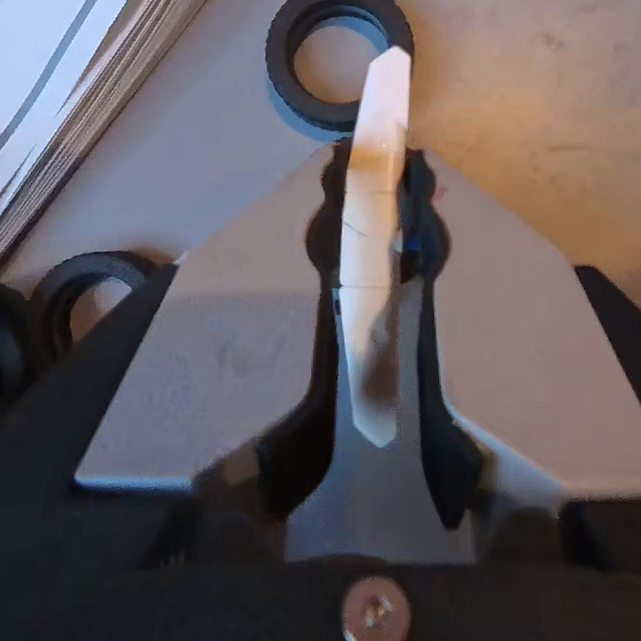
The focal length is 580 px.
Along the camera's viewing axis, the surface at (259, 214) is 10.6 centimetres out.
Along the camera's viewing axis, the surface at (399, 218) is 13.8 centimetres out.
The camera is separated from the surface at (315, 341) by 8.4 centimetres.
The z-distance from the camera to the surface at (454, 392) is 7.5 centimetres.
